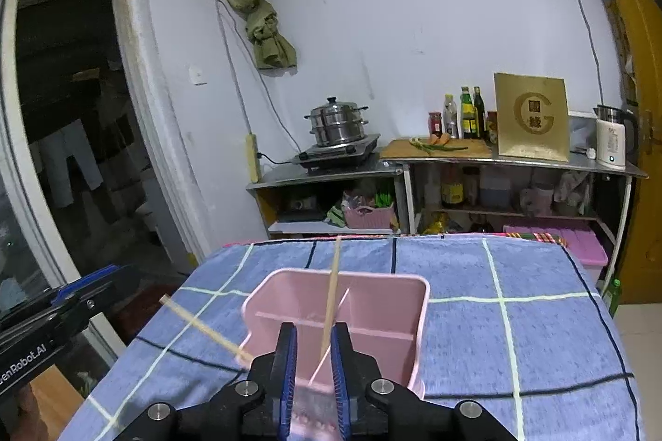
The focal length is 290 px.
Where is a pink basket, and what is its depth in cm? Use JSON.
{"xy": [363, 217], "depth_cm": 121.2}
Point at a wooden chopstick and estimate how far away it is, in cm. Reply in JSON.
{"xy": [244, 356], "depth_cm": 23.0}
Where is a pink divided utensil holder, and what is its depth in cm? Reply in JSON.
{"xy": [382, 308], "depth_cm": 24.2}
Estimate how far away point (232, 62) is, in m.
1.153
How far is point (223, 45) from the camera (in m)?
1.080
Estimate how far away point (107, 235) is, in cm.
274.1
